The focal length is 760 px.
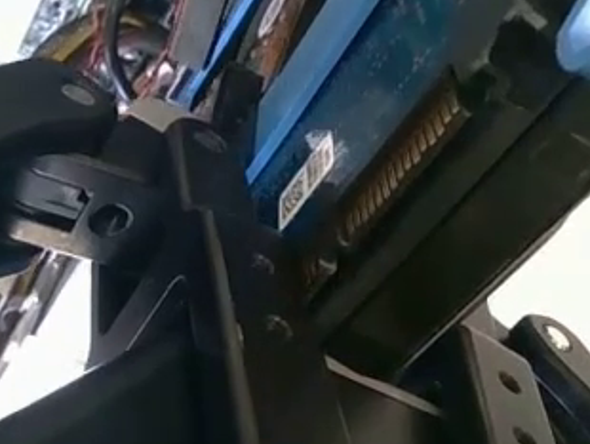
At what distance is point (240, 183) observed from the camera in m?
0.11

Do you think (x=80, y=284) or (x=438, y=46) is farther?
(x=80, y=284)

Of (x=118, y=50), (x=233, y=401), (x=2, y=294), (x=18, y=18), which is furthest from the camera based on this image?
(x=2, y=294)

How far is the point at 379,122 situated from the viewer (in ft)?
0.33

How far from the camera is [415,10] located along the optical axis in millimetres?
101

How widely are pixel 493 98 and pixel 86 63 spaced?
24.1 cm

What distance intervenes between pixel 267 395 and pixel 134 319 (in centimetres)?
3.5

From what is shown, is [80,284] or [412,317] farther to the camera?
[80,284]

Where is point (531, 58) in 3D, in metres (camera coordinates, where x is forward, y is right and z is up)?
(0.084, 0.026, 0.018)

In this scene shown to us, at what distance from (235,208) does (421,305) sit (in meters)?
0.03

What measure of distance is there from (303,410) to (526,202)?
0.04 metres

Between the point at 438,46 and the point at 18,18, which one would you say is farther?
the point at 18,18

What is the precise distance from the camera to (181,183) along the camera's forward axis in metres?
0.10

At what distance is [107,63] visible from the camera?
289mm

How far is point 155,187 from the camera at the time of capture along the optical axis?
0.348 feet

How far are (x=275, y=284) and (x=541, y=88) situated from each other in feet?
0.12

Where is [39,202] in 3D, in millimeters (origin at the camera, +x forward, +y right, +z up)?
(101, -35, 3)

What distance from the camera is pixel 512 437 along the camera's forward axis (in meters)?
0.09

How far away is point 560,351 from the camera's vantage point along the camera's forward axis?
0.380ft

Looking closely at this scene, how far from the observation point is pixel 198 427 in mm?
77

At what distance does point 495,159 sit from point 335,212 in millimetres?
24

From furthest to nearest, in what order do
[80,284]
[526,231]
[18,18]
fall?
[18,18]
[80,284]
[526,231]

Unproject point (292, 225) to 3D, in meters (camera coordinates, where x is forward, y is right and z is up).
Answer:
(0.111, 0.000, 0.000)
